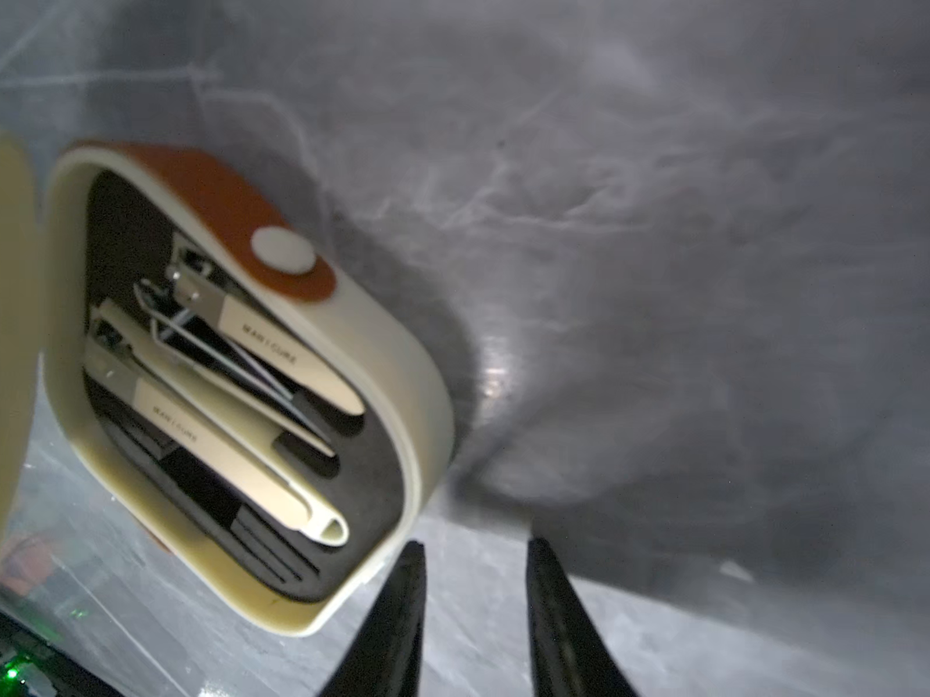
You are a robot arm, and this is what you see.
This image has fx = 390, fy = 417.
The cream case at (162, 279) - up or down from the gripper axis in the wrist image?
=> up
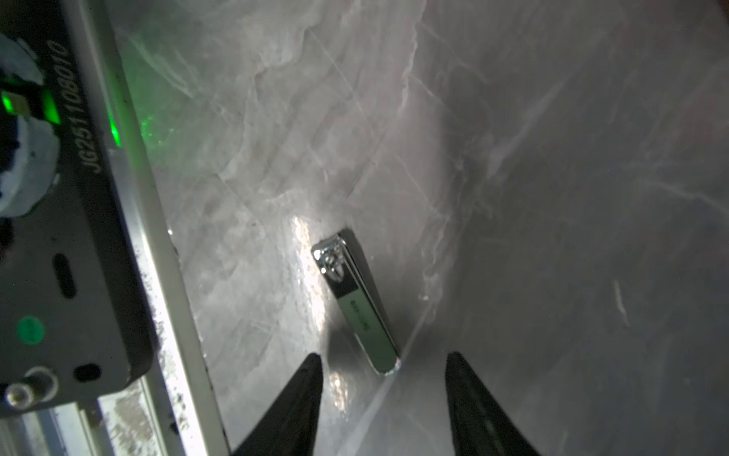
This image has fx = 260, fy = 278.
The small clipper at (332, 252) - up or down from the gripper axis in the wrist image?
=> up
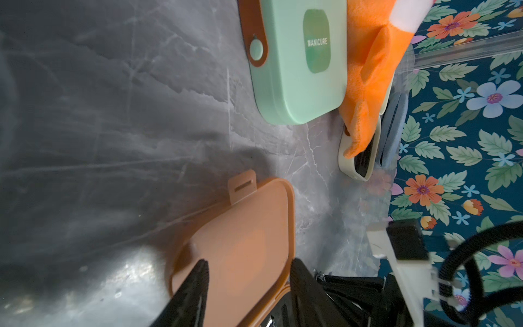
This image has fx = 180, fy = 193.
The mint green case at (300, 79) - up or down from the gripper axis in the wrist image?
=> up
